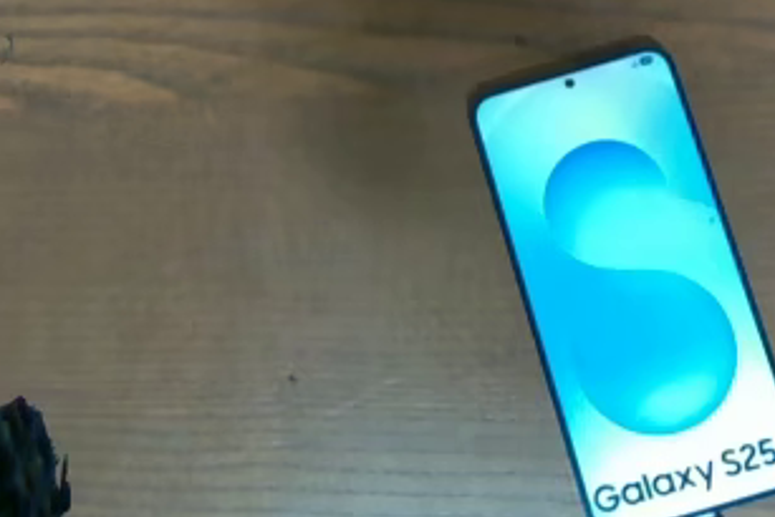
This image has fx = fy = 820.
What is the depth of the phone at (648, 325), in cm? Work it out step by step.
Physical size ≈ 15.9 cm
Edges: (571, 62), (703, 509)
Size in pixels = √((703 - 571)² + (509 - 62)²) = 466 px
Distance from the camera = focal length × physical size / size in pixels = 820 × 15.9 / 466 = 28.0 cm
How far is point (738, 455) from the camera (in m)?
0.271
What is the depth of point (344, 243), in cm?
29.8
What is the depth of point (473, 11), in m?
0.310
